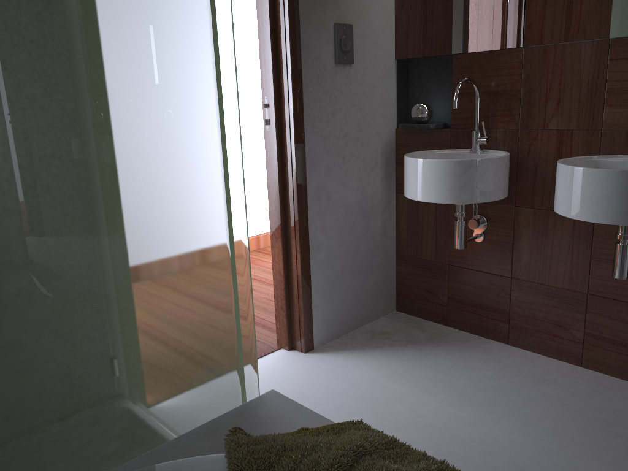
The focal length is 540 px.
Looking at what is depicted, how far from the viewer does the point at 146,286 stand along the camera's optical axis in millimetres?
1021

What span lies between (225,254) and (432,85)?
1.80m

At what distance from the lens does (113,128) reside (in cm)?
93

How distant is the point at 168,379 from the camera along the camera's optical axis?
108cm

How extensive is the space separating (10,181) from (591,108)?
1.93 metres

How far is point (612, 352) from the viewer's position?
6.95ft

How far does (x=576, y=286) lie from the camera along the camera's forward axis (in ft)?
7.12

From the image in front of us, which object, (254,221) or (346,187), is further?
(254,221)

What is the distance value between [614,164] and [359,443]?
59.1 inches

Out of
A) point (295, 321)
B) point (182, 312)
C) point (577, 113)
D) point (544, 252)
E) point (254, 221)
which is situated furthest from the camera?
point (254, 221)

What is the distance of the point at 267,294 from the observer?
3.20 m

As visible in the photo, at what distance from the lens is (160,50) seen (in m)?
0.97

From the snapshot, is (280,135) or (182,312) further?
(280,135)

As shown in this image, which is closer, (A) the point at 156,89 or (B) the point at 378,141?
(A) the point at 156,89

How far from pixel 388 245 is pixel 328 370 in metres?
0.77

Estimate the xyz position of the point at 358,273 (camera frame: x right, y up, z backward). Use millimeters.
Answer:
(215, -182, -2624)

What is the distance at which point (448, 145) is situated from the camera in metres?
2.46

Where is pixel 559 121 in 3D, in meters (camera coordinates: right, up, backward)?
(0.95, 0.44, -2.09)

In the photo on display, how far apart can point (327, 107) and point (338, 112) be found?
8 centimetres

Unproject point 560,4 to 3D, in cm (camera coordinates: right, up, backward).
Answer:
(91, 85, -201)

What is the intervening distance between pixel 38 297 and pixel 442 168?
152 centimetres

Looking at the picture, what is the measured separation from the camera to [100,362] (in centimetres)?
98

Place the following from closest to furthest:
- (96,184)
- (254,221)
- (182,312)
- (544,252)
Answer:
(96,184) → (182,312) → (544,252) → (254,221)
